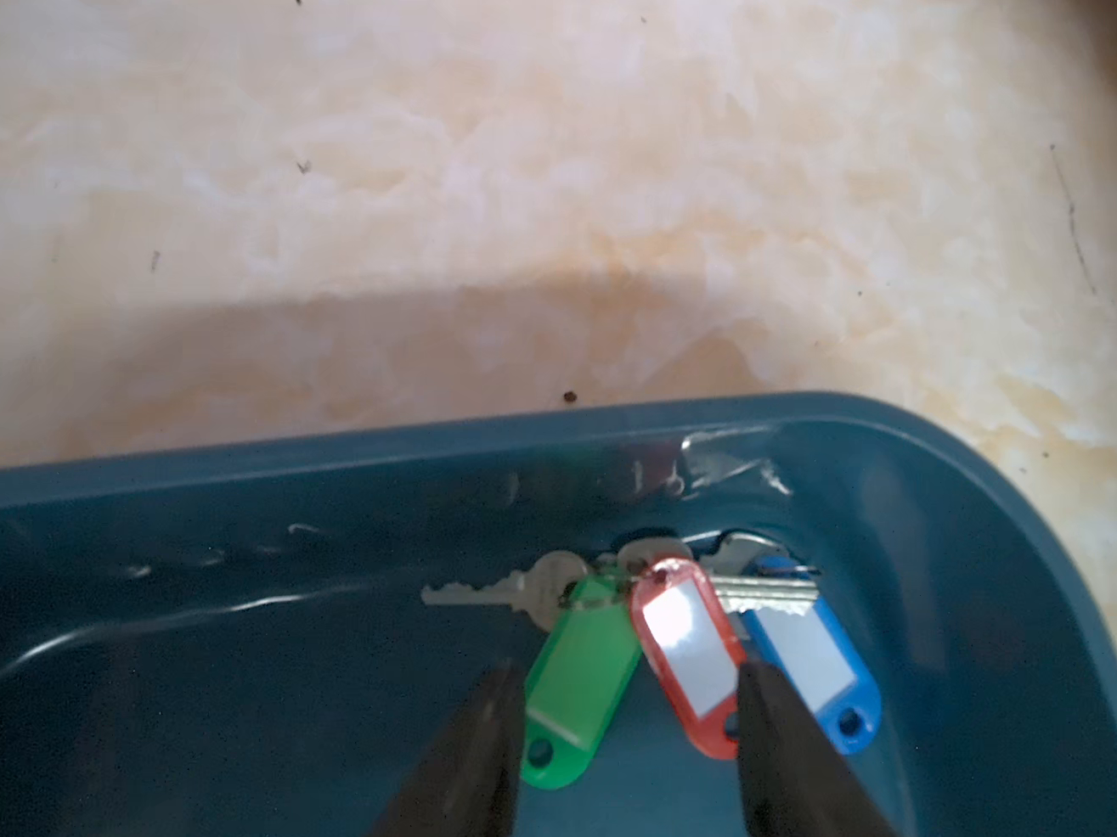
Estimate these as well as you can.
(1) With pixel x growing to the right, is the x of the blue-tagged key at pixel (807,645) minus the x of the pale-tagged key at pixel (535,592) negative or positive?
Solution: Positive.
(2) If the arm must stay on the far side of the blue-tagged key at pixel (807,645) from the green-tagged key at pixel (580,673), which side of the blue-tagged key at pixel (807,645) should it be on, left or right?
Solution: Right.
